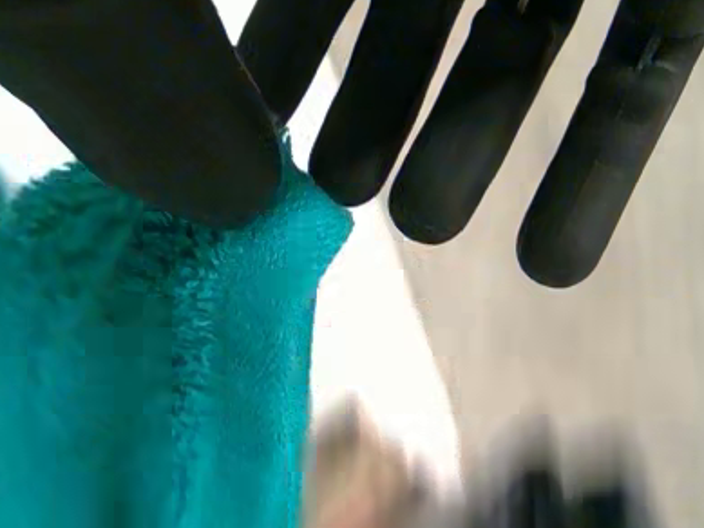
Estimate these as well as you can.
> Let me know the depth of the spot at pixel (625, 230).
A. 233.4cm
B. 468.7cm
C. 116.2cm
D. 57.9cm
D
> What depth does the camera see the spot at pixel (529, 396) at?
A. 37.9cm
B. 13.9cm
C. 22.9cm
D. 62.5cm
D
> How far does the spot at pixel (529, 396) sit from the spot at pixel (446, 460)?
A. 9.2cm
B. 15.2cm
A
